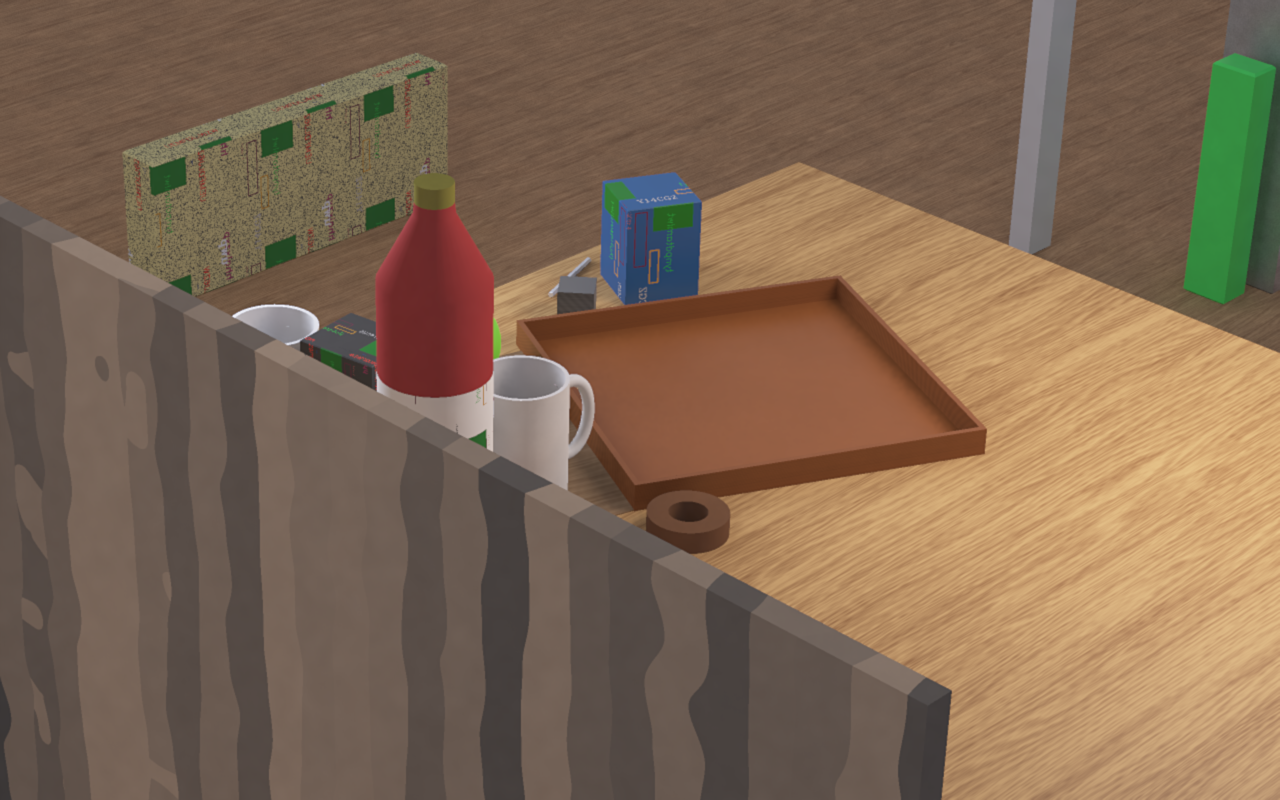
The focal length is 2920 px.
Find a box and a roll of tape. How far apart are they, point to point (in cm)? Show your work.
Box: at (650, 238), depth ≈ 263.9 cm
Roll of tape: at (689, 520), depth ≈ 232.8 cm
Offset across the image ≈ 24.4 cm
Depth offset = 263.9 - 232.8 = 31.1 cm
Total distance = √(offset across the image² + depth offset²) = √(24.4² + 31.1²) = 39.5 cm
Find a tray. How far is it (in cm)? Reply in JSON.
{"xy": [751, 390], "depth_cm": 252.1}
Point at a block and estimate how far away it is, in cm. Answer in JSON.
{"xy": [576, 294], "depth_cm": 261.1}
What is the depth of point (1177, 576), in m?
2.28
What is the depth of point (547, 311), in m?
2.65
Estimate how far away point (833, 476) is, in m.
2.40
